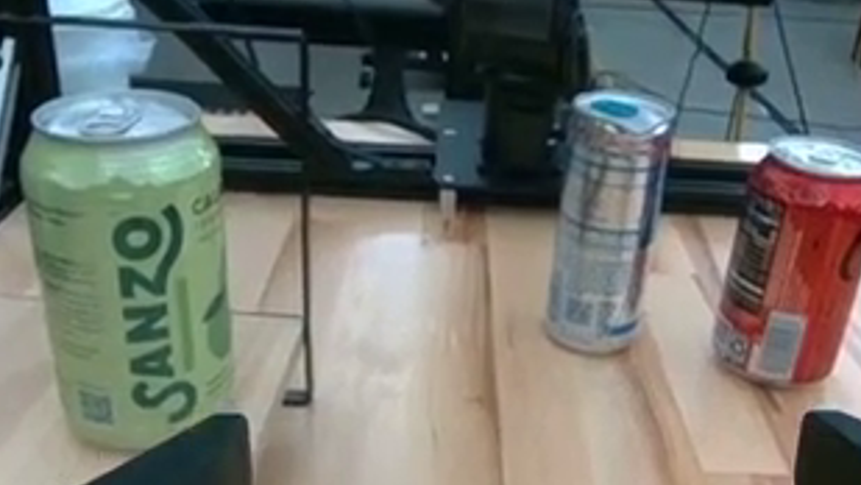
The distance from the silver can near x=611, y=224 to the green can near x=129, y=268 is twenty-five centimetres.
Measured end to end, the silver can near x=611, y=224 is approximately fourteen centimetres.
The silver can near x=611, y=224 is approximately five centimetres in width.
